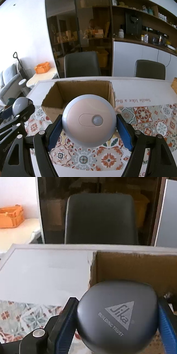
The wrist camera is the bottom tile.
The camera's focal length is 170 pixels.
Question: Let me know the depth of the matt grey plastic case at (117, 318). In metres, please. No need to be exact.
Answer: Depth: 0.09 m.

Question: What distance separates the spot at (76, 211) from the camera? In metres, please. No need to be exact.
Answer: Roughly 0.88 m.

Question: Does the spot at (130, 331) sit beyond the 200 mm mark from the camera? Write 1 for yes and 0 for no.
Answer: 0

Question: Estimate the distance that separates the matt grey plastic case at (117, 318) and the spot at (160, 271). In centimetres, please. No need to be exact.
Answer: Around 28 cm, point to point.

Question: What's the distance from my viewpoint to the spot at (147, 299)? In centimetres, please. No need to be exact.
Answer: Roughly 10 cm.

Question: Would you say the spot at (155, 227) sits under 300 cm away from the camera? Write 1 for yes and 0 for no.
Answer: 1

